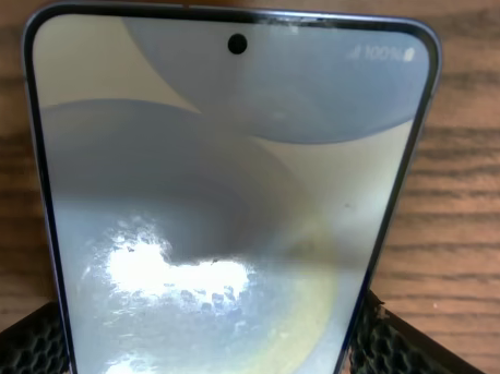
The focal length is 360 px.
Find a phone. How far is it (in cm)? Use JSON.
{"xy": [227, 119], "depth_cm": 7.2}
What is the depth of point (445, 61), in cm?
7.2
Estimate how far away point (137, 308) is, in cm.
9.2
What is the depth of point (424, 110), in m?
0.07
